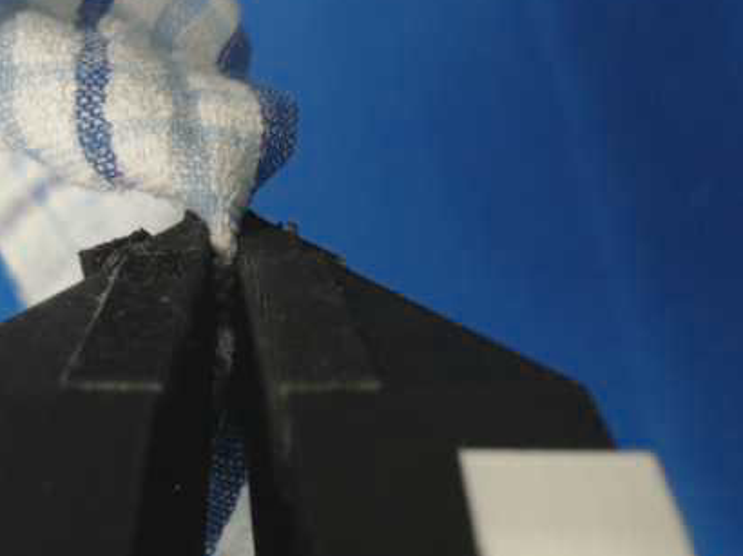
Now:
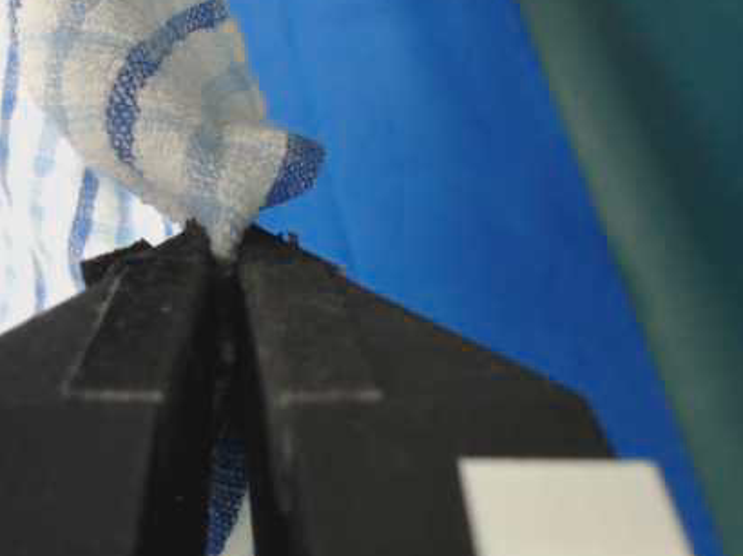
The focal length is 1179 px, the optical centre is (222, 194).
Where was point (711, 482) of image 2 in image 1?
out of view
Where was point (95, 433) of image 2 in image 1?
on the gripper
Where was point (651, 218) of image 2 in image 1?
out of view
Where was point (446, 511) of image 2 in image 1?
on the gripper
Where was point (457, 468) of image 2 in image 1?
on the gripper
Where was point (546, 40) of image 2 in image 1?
out of view
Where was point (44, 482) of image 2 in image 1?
on the gripper
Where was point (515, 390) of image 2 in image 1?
on the gripper
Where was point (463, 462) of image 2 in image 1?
on the gripper
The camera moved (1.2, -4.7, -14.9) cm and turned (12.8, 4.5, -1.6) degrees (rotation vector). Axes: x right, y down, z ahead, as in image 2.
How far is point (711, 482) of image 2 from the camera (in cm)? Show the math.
Match in image 1: out of view, so can't triangulate
Estimated depth ≈ 52.2 cm
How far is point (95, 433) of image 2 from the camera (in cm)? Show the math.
Match in image 1: it moves with the camera, so can't triangulate
Estimated depth ≈ 8.3 cm
